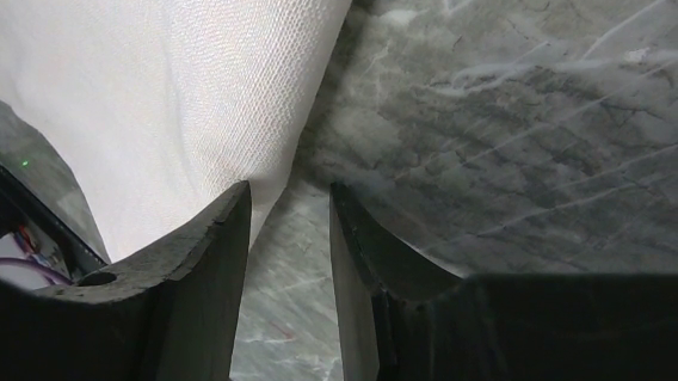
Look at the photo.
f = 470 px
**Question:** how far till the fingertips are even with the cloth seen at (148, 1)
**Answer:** Approximately 1.9 inches

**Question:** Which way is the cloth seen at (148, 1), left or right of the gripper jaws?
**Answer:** Left

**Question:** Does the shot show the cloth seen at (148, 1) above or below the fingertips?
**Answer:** Above

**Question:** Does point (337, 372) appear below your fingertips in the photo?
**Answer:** Yes

